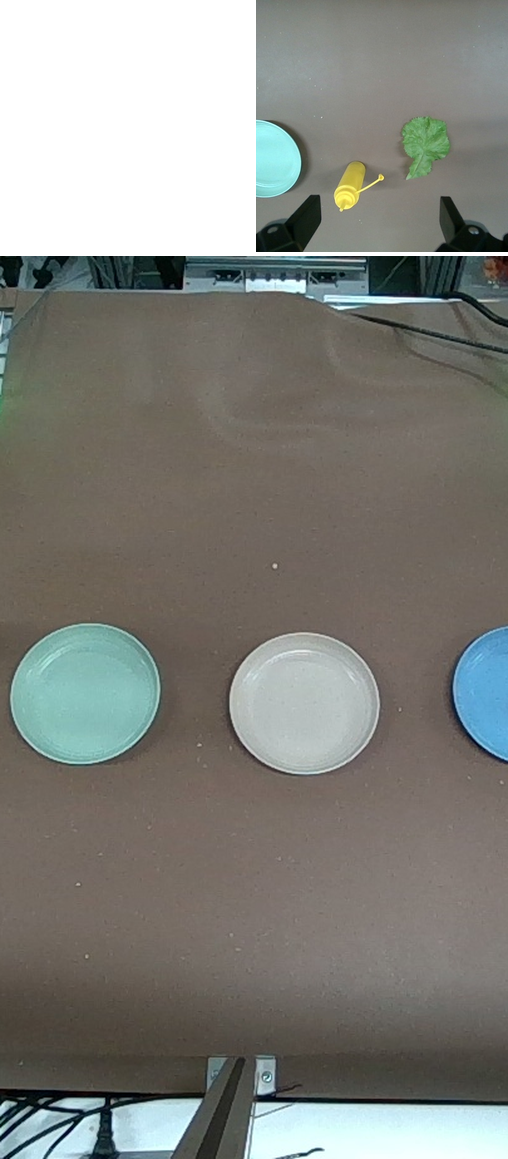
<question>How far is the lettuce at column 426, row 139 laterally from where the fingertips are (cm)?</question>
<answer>Right: 8.9 cm.</answer>
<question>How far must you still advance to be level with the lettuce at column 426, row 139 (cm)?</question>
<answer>33.7 cm.</answer>
